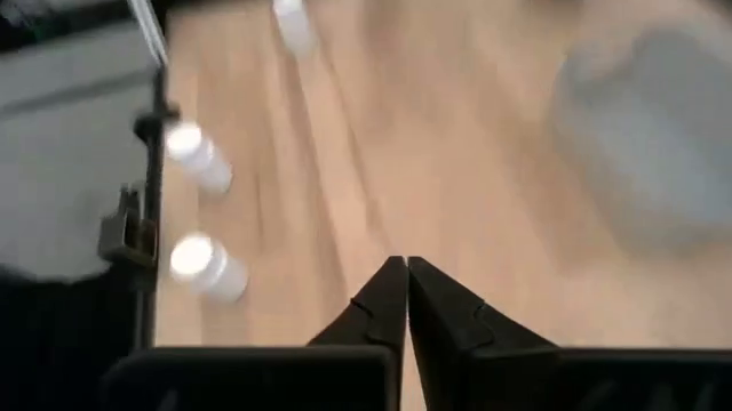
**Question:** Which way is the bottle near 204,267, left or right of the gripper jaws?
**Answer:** left

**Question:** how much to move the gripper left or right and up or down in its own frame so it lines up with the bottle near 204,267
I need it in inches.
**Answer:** left: 5.6 inches, then down: 3.7 inches

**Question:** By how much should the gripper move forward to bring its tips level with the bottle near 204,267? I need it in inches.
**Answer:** 6.5 inches

